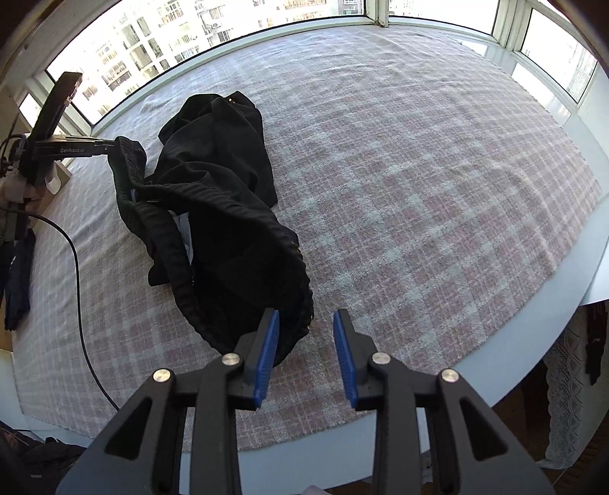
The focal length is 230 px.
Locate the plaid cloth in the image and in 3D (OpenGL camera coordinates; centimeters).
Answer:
(418, 190), at (10.9, 6.1, -20.0)

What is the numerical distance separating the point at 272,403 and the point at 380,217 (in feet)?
0.591

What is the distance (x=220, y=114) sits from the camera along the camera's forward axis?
0.692 feet

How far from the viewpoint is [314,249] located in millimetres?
195

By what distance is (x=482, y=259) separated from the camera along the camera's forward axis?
16.9cm

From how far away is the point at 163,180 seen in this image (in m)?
0.180

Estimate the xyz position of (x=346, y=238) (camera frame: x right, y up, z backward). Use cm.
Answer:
(3.6, 1.4, -19.5)

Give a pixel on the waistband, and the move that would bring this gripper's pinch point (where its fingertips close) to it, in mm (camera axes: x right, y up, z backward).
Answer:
(300, 274), offset (-4, 24, -22)

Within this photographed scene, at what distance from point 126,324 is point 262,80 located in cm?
40.0

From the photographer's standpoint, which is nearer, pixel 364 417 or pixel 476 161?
pixel 364 417

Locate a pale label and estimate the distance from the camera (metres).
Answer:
(182, 229), 0.166 metres

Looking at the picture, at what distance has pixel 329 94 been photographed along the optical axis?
0.264m

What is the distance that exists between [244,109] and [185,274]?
214 mm

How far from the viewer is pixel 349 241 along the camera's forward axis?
193mm

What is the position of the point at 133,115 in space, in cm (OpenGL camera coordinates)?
(-39.9, 32.3, -36.3)

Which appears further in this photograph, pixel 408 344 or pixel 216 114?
pixel 216 114

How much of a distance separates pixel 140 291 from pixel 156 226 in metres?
0.106

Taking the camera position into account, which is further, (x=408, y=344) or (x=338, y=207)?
(x=338, y=207)

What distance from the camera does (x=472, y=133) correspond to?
21.6 centimetres

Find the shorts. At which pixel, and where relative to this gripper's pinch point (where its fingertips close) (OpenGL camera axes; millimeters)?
[212, 171], offset (-79, 107, -51)

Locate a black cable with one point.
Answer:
[75, 267]

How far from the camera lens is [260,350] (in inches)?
3.35
